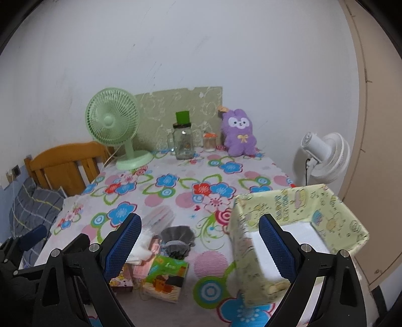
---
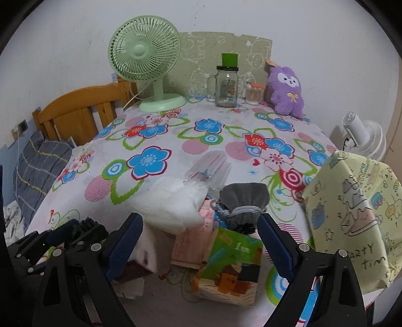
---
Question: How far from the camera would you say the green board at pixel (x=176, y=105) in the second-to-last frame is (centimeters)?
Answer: 64.2 cm

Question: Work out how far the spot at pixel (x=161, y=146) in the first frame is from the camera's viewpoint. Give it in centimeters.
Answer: 72.5 cm

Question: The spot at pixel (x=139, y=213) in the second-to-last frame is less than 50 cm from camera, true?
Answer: Yes

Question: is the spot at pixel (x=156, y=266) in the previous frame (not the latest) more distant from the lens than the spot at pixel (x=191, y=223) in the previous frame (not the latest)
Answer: No

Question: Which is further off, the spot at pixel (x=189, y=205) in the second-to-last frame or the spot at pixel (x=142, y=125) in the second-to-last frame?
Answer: The spot at pixel (x=142, y=125) in the second-to-last frame

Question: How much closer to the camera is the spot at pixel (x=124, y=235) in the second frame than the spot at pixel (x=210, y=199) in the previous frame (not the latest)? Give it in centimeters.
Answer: 30.1 cm

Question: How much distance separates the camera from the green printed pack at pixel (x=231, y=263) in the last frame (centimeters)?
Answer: 11.7 cm

